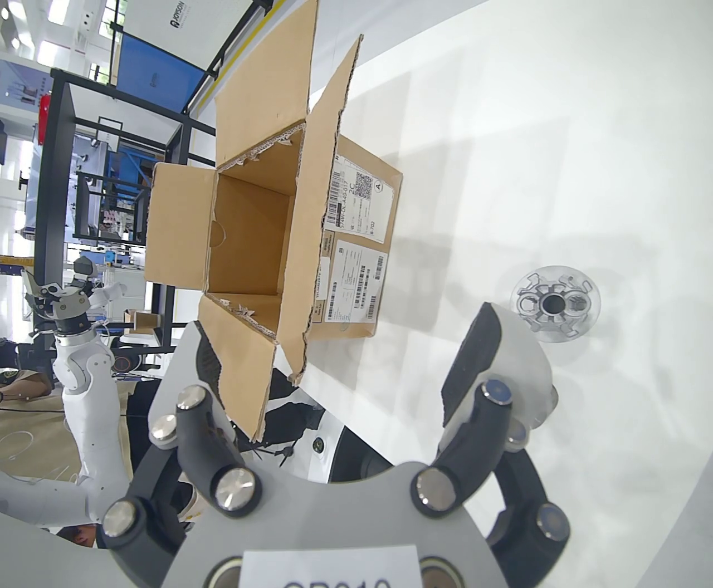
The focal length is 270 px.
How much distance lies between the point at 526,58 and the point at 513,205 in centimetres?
16.3

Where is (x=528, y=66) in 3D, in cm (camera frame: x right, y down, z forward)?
(18.8, -23.5, 26.5)

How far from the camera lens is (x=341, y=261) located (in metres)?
0.320

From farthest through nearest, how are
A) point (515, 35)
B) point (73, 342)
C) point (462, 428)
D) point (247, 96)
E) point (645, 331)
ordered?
1. point (73, 342)
2. point (247, 96)
3. point (515, 35)
4. point (645, 331)
5. point (462, 428)

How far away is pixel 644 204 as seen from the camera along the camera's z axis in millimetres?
198

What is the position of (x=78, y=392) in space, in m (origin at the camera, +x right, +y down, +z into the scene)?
(-0.531, 0.204, 0.490)

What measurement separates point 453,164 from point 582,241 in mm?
167

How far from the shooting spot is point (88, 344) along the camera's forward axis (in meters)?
0.498

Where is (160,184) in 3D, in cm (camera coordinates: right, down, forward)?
(-35.2, -18.9, 48.3)

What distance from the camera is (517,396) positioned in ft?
0.245

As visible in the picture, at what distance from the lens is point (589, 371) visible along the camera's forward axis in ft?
0.718

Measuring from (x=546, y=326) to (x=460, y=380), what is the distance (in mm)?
160

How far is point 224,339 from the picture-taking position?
1.244 ft

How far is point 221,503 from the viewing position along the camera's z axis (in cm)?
5.3

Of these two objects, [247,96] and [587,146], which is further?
[247,96]

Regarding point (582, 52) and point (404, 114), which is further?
point (404, 114)

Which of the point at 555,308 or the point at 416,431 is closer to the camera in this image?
the point at 555,308

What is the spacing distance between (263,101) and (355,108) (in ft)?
0.629

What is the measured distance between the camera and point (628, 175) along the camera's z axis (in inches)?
8.12

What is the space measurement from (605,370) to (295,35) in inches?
17.55

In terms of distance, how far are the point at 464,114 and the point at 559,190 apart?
151 millimetres

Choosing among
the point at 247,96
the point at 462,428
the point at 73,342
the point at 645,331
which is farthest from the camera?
the point at 73,342

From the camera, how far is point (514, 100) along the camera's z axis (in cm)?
27.5
